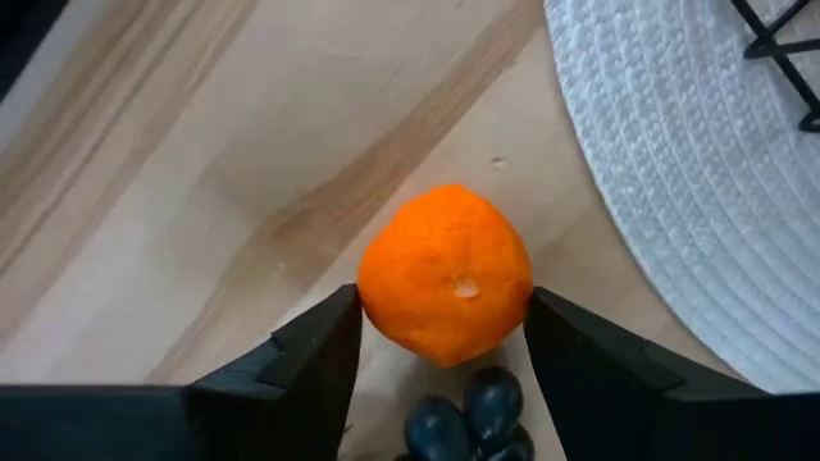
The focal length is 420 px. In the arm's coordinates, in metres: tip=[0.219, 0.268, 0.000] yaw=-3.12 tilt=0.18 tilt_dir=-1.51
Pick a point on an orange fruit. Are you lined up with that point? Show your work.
Orange fruit: at (446, 272)
Where the gripper would land: (451, 306)
Gap right in the image ≈ -0.002 m
Gap up in the image ≈ 0.012 m
Image right, in the arm's axes = (cos(yaw), sin(yaw)) = (cos(-3.12), sin(-3.12)) = (-1.000, -0.022)
Image up, in the arm's axes = (-sin(yaw), cos(yaw)) = (0.022, -1.000)
Move = gap right · image right + gap up · image up = -0.002 · (-1.000, -0.022) + 0.012 · (0.022, -1.000) = (0.002, -0.012) m
New position = tip + move = (0.219, 0.268) + (0.002, -0.012) = (0.221, 0.256) m
Distance to move = √(0.002² + (-0.012)²) = 0.012 m
Lined up (within 0.02 m)? 0.012 < 0.02, so yes
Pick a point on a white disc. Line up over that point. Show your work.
White disc: at (678, 192)
Where the gripper would land: (451, 306)
Gap right in the image ≈ 0.064 m
Gap up in the image ≈ 0.029 m
Image right, in the arm's axes = (cos(yaw), sin(yaw)) = (cos(-3.12), sin(-3.12)) = (-1.000, -0.022)
Image up, in the arm's axes = (-sin(yaw), cos(yaw)) = (0.022, -1.000)
Move = gap right · image right + gap up · image up = 0.064 · (-1.000, -0.022) + 0.029 · (0.022, -1.000) = (-0.063, -0.030) m
New position = tip + move = (0.219, 0.268) + (-0.063, -0.030) = (0.156, 0.238) m
Distance to move = √((-0.063)² + (-0.030)²) = 0.070 m
Lined up already (within 0.02 m)? 0.070 ≥ 0.02, so no
